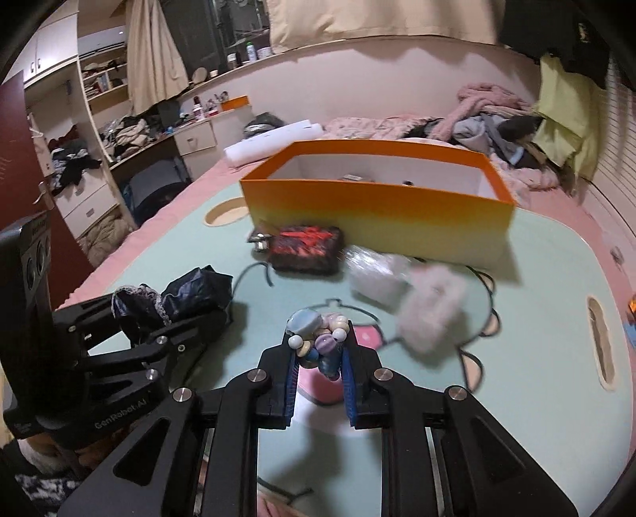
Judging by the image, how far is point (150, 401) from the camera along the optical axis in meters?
0.081

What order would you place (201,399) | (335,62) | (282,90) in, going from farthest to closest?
(282,90)
(335,62)
(201,399)

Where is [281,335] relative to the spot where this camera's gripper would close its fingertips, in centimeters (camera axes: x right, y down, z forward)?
(-2.6, 1.1, 3.4)

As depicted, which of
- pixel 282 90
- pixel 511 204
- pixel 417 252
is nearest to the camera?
pixel 511 204

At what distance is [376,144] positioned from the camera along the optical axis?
0.843ft

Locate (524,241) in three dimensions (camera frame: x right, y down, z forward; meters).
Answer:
(0.225, -0.028, 0.192)

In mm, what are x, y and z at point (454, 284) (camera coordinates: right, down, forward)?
(79, 10, 125)

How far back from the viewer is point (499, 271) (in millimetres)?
172

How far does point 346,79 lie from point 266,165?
4.232 ft

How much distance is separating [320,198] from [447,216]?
0.326 feet

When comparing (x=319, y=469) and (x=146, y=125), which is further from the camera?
(x=146, y=125)

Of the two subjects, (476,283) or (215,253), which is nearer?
(476,283)

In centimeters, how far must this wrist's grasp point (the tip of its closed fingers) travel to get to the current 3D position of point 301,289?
6.7

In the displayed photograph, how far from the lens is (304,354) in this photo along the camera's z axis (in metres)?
0.095

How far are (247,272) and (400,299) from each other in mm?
134

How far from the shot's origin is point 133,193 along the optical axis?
4.593 ft

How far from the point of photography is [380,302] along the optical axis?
0.165 meters

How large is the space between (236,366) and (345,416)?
78 mm

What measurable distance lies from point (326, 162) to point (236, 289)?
0.196 m

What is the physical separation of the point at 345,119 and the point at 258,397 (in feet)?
4.442

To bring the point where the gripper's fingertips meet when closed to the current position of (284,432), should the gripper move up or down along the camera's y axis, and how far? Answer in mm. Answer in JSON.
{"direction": "down", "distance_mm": 56}

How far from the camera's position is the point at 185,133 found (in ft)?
4.060

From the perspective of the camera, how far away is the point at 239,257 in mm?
236

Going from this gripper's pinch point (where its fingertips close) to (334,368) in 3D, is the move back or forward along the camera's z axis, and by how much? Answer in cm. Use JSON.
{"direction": "back", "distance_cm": 3.0}

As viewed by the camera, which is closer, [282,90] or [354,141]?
[354,141]

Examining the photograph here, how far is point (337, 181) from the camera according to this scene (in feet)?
0.575

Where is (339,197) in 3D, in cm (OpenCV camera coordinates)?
(1.8, -5.3, 18.4)
